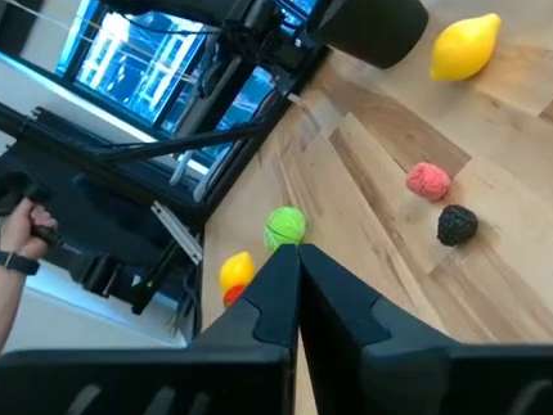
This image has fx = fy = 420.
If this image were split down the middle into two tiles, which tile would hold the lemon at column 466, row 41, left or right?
right
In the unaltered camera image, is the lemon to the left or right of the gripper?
right
